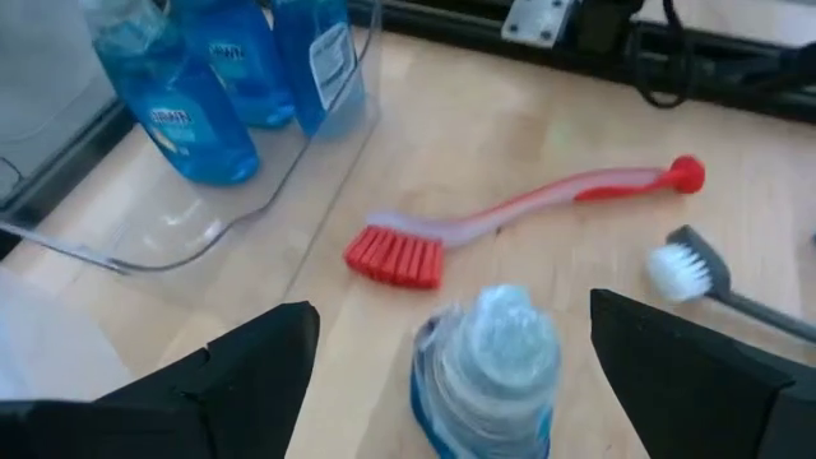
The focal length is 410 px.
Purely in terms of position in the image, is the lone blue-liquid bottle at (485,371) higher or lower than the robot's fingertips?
Lower
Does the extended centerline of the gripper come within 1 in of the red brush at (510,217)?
No
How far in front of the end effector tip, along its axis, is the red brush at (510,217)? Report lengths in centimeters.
18.9 cm
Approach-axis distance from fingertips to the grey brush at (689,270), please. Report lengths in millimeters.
130 mm
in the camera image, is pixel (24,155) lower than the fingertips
No
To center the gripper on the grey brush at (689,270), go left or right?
Right
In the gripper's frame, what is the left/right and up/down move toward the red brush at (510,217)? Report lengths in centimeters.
Right 6.1 cm, down 3.5 cm
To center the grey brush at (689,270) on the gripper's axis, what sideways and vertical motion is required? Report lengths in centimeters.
Right 15.8 cm, down 5.1 cm
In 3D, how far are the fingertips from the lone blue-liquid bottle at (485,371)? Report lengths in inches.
0.8 in
